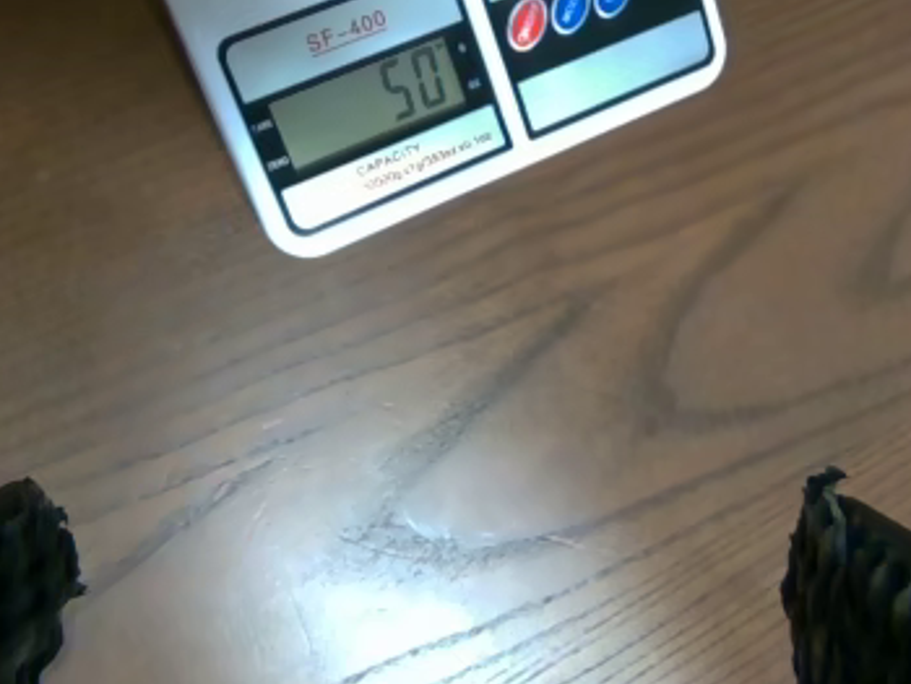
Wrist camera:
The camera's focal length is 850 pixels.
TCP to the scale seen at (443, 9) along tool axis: 6.5 in.
